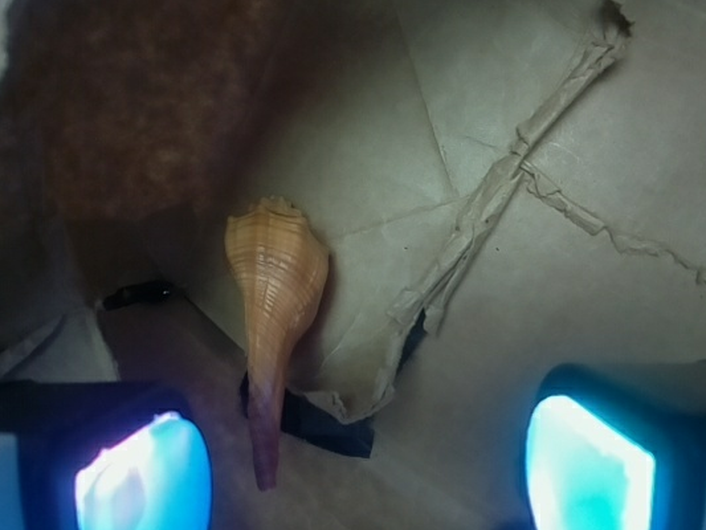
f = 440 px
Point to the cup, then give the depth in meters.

no cup in view

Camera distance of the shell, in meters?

0.112m

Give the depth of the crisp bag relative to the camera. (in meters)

crisp bag not found

